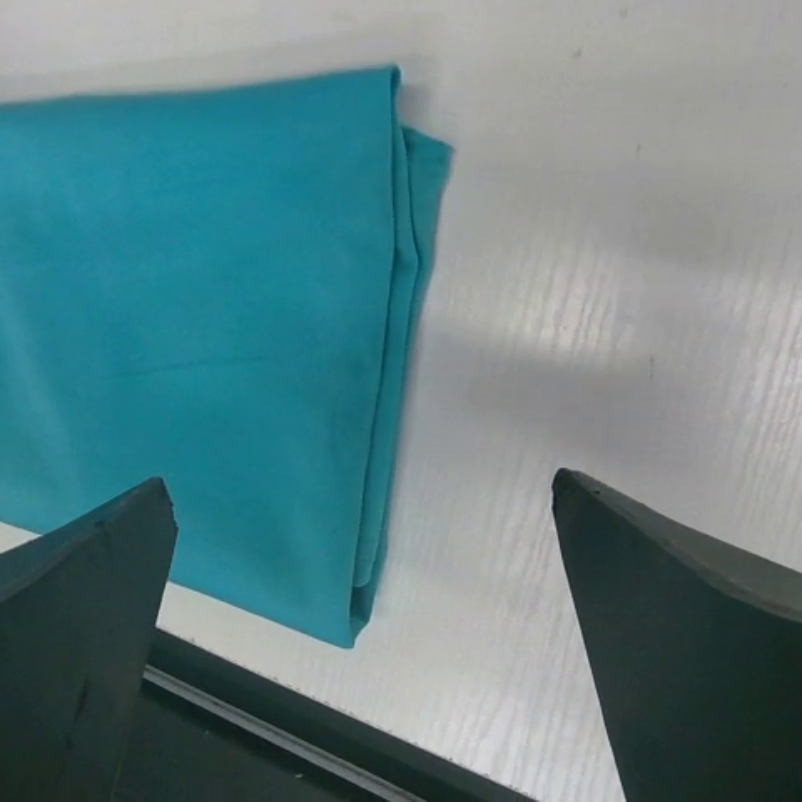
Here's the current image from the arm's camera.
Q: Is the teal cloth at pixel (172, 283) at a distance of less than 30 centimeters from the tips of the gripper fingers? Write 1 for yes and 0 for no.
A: 1
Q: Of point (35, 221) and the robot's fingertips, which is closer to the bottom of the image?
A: the robot's fingertips
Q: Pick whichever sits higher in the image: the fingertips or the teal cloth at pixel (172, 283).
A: the teal cloth at pixel (172, 283)
